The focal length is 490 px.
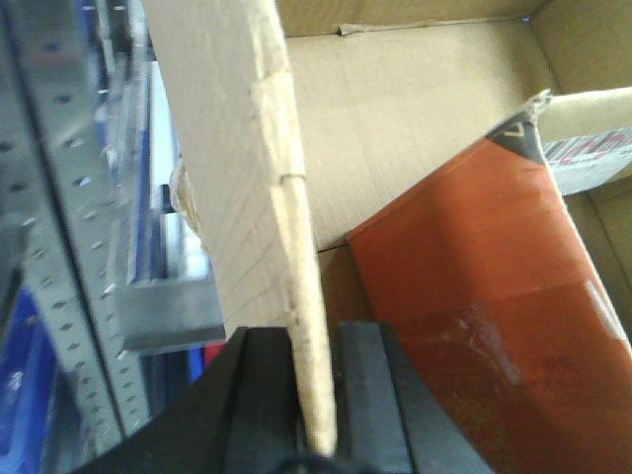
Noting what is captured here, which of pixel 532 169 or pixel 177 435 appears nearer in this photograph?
pixel 177 435

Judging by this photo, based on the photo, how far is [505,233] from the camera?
178mm

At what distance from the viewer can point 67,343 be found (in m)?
0.621

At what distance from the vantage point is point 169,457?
0.066 m

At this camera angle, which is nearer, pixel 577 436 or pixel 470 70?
pixel 577 436

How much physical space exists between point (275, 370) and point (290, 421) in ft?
0.039

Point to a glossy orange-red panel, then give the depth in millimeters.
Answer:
[475,296], 197 millimeters

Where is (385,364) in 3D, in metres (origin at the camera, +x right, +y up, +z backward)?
(0.015, -0.027, -0.089)

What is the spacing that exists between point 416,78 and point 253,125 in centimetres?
29.4

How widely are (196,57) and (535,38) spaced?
0.358 metres

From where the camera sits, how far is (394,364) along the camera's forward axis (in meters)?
0.089

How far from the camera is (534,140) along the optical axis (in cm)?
16.9

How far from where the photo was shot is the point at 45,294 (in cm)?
52.8

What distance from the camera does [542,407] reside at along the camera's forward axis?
0.181m

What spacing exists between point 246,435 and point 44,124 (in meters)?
0.410

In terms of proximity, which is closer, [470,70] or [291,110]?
[291,110]

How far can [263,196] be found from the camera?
0.317ft

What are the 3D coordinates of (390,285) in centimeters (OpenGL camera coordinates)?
(4.6, -3.9, -26.5)
